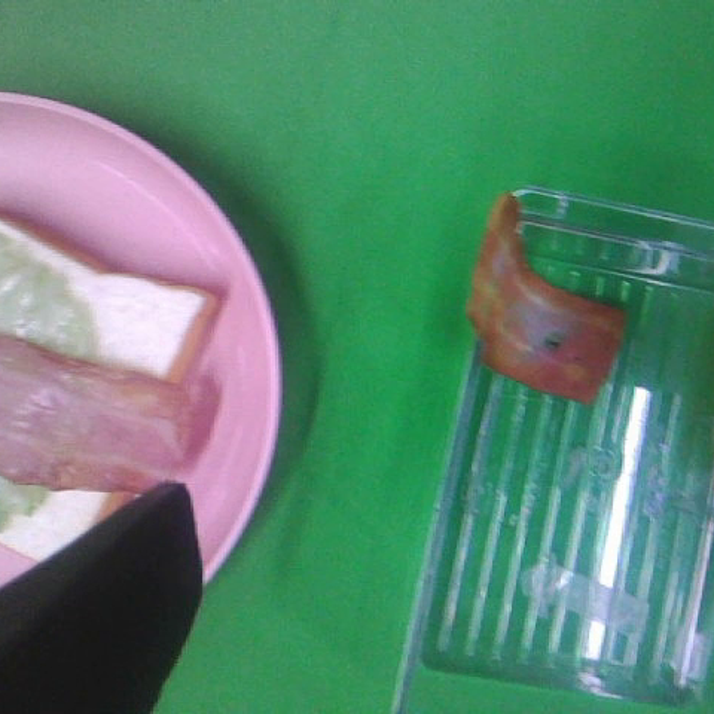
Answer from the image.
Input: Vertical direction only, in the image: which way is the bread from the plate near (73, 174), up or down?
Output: down
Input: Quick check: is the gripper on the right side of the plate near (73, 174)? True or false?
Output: true
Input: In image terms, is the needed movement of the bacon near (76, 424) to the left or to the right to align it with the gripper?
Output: right
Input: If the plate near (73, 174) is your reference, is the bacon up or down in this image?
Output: down
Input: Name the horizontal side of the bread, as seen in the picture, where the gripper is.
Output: right
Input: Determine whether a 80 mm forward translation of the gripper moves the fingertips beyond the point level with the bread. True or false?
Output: false
